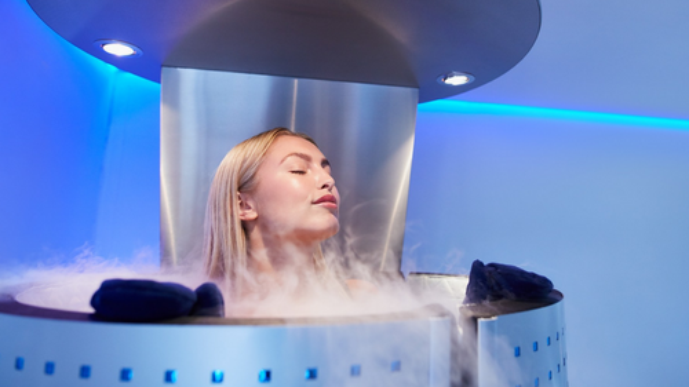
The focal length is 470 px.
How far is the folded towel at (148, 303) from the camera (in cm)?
47.9
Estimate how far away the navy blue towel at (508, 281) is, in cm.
70.1
